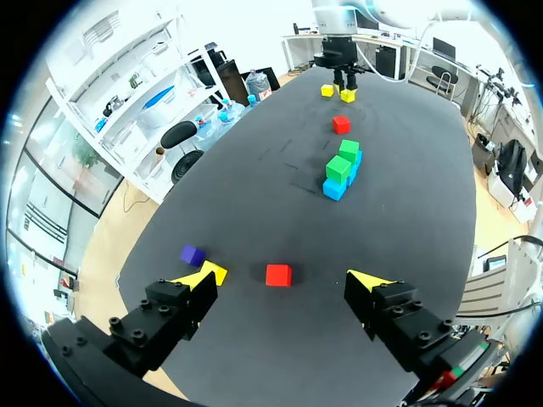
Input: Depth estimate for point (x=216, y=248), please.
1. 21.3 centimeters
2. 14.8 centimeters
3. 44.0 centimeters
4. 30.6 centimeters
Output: 4
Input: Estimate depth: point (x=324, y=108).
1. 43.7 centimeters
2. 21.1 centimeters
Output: 1
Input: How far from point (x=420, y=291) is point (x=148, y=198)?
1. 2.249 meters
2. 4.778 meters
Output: 1
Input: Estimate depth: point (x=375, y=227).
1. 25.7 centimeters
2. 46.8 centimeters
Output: 1
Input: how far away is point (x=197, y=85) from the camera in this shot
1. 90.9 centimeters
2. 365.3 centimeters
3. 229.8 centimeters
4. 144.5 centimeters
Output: 4
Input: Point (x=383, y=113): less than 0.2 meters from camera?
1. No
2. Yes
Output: 1
